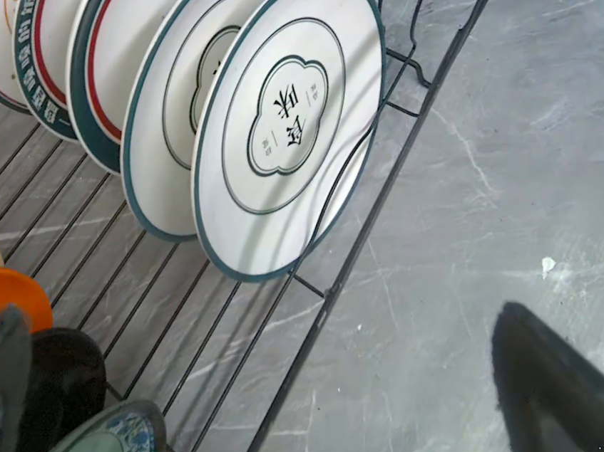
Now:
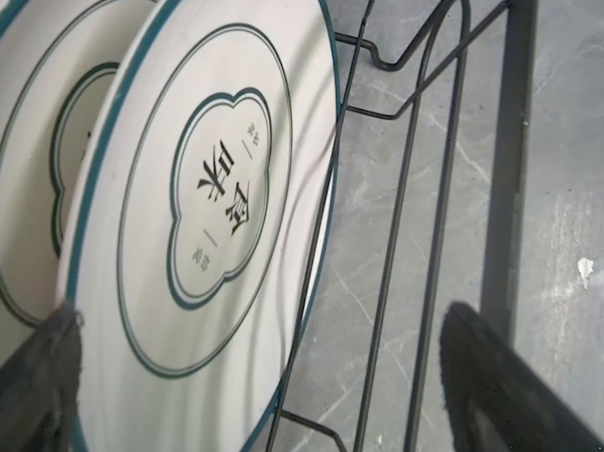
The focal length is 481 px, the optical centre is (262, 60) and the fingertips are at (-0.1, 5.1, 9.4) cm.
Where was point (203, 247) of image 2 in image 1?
[269, 140]
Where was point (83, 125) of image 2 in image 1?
[217, 57]
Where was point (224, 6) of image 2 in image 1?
[308, 5]
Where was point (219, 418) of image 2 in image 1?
[255, 242]
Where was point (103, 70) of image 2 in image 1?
[231, 28]
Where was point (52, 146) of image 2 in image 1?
[199, 65]
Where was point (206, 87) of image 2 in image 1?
[288, 50]
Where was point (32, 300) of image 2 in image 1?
[182, 153]
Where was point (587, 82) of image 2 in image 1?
[592, 132]
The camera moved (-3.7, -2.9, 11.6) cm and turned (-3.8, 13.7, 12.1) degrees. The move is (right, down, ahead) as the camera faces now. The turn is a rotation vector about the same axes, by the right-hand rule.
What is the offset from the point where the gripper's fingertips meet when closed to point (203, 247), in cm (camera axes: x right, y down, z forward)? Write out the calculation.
In image 1: (269, 140)
Lens distortion: small
Without the rotation = (269, 140) rotated by (3.8, -13.7, -12.1) degrees = (167, 118)
Parallax in y = 118 - 247 = -129 px
Pixels from centre = 118 - 60 = 58 px
Depth = (focal length * move down - pixels from centre * move ahead) / parallax = (481 * (-2.9) - 58 * 11.6) / (-129) = (-1394.9 - 672.8) / (-129) = -2067.7 / (-129) = 16.0 cm
Right of the camera ≈ -2.0 cm
Down from the camera ≈ 5.8 cm
Offset = (right, down, depth) - fingertips = (-2.0, 5.8, 16.0) - (-0.1, 5.1, 9.4) = (-1.9, 0.7, 6.6) cm
Would the fingertips close on that exact spot? no
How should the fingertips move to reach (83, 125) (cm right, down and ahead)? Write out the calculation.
In image 1: (217, 57)
Lens distortion: small
Without the rotation = (217, 57) rotated by (3.8, -13.7, -12.1) degrees = (94, 47)
Parallax in y = 47 - 125 = -78 px
Pixels from centre = 47 - 60 = -13 px
Depth = (focal length * move down - pixels from centre * move ahead) / parallax = (481 * (-2.9) - (-13) * 11.6) / (-78) = (-1394.9 - (-150.8)) / (-78) = -1244.1 / (-78) = 15.9 cm
Right of the camera = (x - centre x) * depth / focal length = (83 - 262) * 15.9 / 481 = -5.9 cm
Down from the camera = (y - centre y) * depth / focal length = (125 - 60) * 15.9 / 481 = 2.1 cm
Offset = (right, down, depth) - fingertips = (-5.9, 2.1, 15.9) - (-0.1, 5.1, 9.4) = (-5.8, -3.0, 6.5) cm
Would the fingertips close on that exact spot? no
